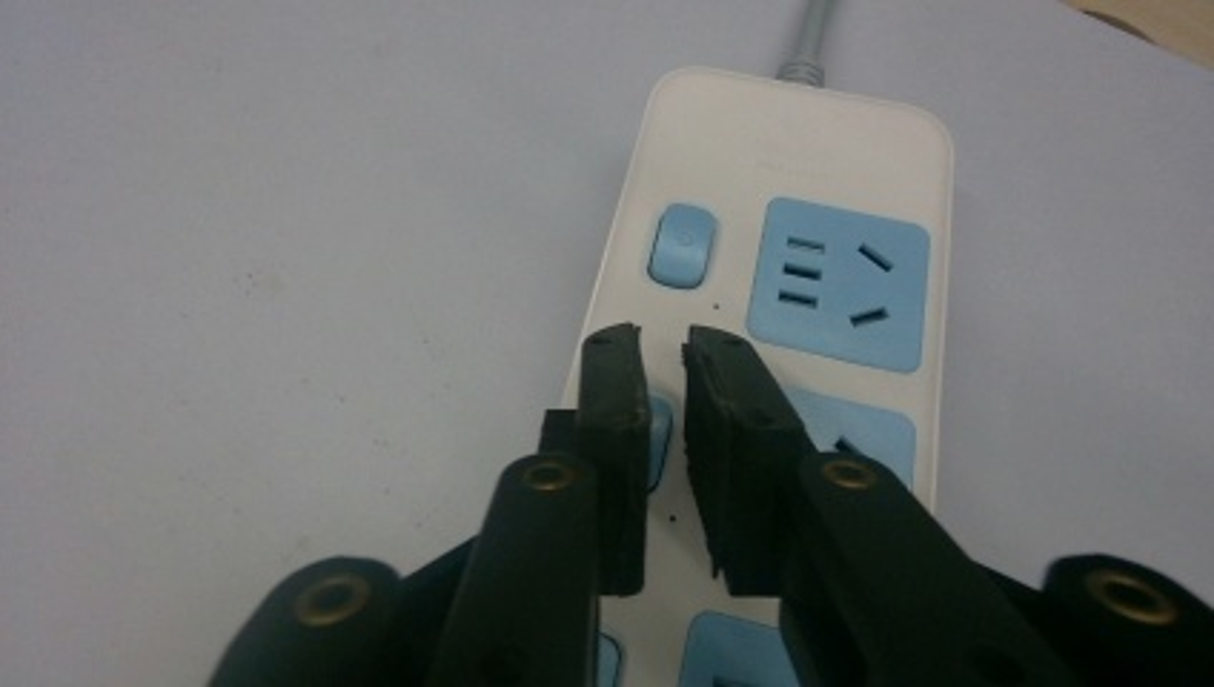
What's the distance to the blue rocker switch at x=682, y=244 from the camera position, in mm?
Approximately 127 mm.
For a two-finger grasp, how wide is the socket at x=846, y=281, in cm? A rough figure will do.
It's about 3 cm across.
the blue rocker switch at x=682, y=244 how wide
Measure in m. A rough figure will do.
I'd say 0.01 m.
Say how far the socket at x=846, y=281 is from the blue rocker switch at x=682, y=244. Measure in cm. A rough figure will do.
They're about 3 cm apart.
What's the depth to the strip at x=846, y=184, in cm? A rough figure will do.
Around 13 cm.
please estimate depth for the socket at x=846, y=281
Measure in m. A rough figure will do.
Maybe 0.12 m.
